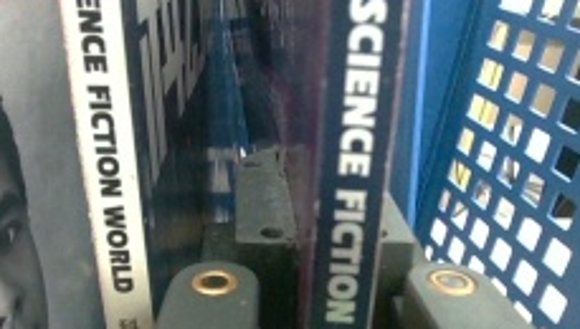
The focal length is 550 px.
Q1. Check which of the spot at pixel [34, 102] and the spot at pixel [467, 211] is farther from the camera. Use a full sentence.
A1. Between the spot at pixel [34, 102] and the spot at pixel [467, 211], the more distant from the lens is the spot at pixel [467, 211].

Q2. From where the camera is, is the spot at pixel [452, 3] the more distant one compared to the spot at pixel [26, 34]? (yes/no)
A2. yes

Q3. Need the camera-distance difference: the spot at pixel [510, 56] minus the spot at pixel [49, 168]. In cm, please. No need to be exact. Use a full sentence.
A3. How much farther the spot at pixel [510, 56] is than the spot at pixel [49, 168] from the camera: 4 cm.

Q4. How far from the spot at pixel [49, 168] is the spot at pixel [452, 3], in cm? No need to be exact. Use a full sentence.
A4. As the crow flies, the spot at pixel [452, 3] to the spot at pixel [49, 168] is 21 cm.

Q5. So how far away from us is the spot at pixel [64, 231] in this picture, in cm? No need to be exact. Use a full sentence.
A5. Looking through the camera, the spot at pixel [64, 231] is about 23 cm away.

Q6. how far away is the spot at pixel [26, 34] from the spot at pixel [64, 231]
In cm, please. No need to be exact. Use a full sentence.
A6. The 3D distance between the spot at pixel [64, 231] and the spot at pixel [26, 34] comes to 8 cm.

Q7. Could you work out the distance between the spot at pixel [34, 102] and the spot at pixel [510, 56], in cm? No need to be exact. Use a full sentence.
A7. Measured point to point, the spot at pixel [34, 102] and the spot at pixel [510, 56] are 21 cm apart.

